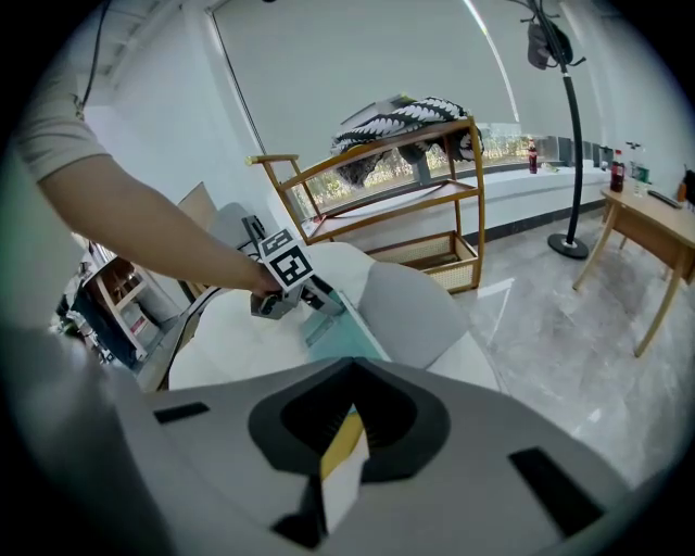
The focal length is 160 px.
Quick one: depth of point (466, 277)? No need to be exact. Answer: Maybe 62 cm.
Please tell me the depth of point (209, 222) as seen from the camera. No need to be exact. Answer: Around 76 cm.
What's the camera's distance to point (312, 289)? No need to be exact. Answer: Roughly 30 cm.
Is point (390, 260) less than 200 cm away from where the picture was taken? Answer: Yes
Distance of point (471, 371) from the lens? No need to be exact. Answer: Estimated at 23 cm.
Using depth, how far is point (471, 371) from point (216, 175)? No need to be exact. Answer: Straight line: 135 cm.
